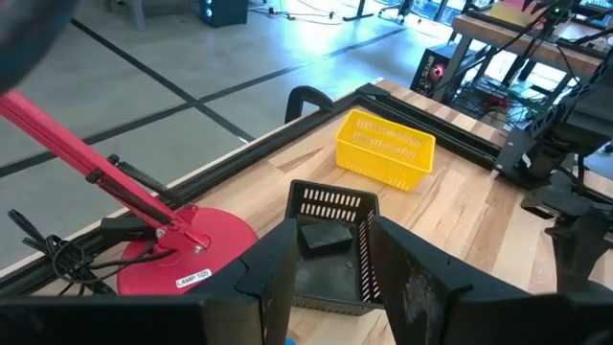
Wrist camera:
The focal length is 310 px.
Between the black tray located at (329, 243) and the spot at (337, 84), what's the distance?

Approximately 2.56 metres

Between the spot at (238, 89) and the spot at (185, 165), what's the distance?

Approximately 0.97 metres

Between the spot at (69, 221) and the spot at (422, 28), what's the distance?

Approximately 4.91 metres

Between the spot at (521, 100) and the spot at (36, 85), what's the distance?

Approximately 3.51 metres

